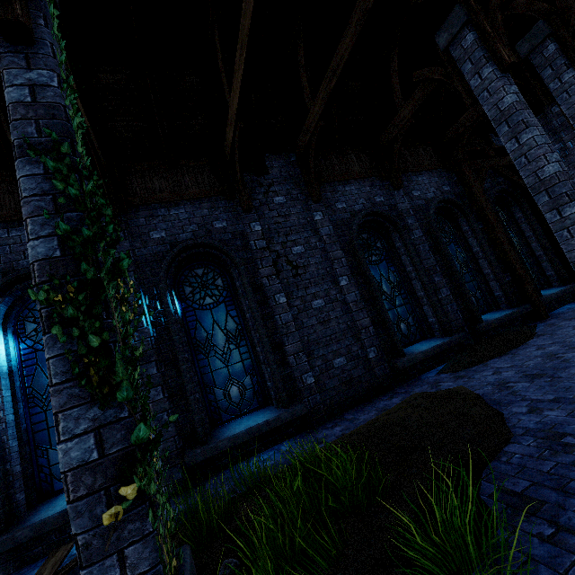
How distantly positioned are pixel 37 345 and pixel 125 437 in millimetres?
5038

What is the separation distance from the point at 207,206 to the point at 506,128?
6641 mm

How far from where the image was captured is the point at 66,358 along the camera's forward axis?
85.0 inches

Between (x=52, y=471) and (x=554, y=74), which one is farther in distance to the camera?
(x=554, y=74)

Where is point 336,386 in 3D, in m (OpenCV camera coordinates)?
(1.14, 2.31, 6.70)

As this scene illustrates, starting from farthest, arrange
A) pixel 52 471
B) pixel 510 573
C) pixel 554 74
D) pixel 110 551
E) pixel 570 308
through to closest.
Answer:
pixel 570 308 > pixel 554 74 > pixel 52 471 > pixel 110 551 > pixel 510 573

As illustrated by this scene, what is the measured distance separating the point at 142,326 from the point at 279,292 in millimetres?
3036

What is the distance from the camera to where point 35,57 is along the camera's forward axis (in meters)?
2.80

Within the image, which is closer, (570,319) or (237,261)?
(237,261)

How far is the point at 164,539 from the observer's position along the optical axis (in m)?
2.14

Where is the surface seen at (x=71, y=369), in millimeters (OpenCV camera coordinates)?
(-1612, 613, 2145)

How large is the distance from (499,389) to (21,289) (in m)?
8.72

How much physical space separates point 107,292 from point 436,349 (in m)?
7.48

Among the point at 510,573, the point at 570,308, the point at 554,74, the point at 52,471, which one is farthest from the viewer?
the point at 570,308

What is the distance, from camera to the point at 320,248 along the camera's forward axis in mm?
7715

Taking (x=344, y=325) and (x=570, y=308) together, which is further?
(x=570, y=308)

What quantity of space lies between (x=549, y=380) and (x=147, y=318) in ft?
23.3

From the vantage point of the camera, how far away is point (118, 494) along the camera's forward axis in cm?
200

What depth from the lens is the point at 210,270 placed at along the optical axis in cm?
705

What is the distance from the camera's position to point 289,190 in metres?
7.98

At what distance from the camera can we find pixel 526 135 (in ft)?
18.2

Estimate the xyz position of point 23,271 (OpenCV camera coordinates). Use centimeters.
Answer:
(-485, -29, 529)

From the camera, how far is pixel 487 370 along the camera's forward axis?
597 cm
